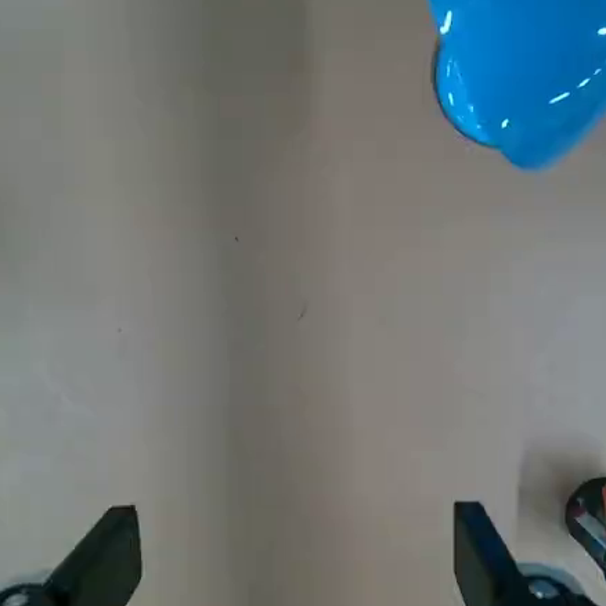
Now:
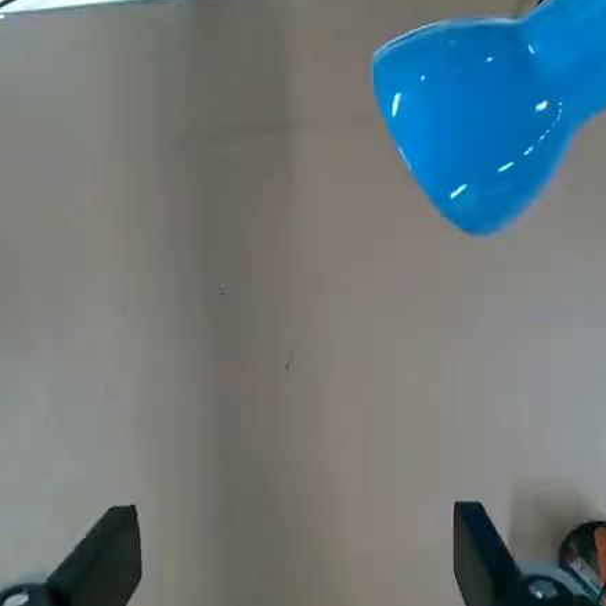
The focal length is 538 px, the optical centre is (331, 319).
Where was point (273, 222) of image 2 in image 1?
[290, 165]
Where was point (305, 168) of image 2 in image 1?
[325, 109]
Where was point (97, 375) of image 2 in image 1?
[107, 319]
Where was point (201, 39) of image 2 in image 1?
out of view
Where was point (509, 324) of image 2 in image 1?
[529, 278]
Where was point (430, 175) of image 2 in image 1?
[483, 100]
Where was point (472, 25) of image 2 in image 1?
out of view
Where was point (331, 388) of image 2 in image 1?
[345, 338]
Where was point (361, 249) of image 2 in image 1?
[381, 197]
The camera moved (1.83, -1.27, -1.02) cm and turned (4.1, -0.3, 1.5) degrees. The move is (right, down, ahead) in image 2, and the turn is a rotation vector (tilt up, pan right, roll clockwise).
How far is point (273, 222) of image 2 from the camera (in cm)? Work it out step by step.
Same point in image 1: (290, 165)
Lens distortion: small
With the camera's turn undone = (290, 165) rotated by (-4.1, 0.3, -1.5) degrees = (290, 207)
Parallax in x = 290 - 273 = 17 px
Pixels from centre = 290 - 331 = -41 px
Depth = (focal length * move right - pixels from centre * move ahead) / parallax = (538 * 1.83 - (-41) * (-1.02)) / 17 = (984.54 - 41.82) / 17 = 942.72 / 17 = 55.5 cm
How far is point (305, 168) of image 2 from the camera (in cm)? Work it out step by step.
Same point in image 1: (325, 109)
Lens distortion: small
With the camera's turn undone = (325, 109) rotated by (-4.1, 0.3, -1.5) degrees = (323, 152)
Parallax in x = 323 - 305 = 18 px
Pixels from centre = 323 - 331 = -8 px
Depth = (focal length * move right - pixels from centre * move ahead) / parallax = (538 * 1.83 - (-8) * (-1.02)) / 18 = (984.54 - 8.16) / 18 = 976.38 / 18 = 54.2 cm
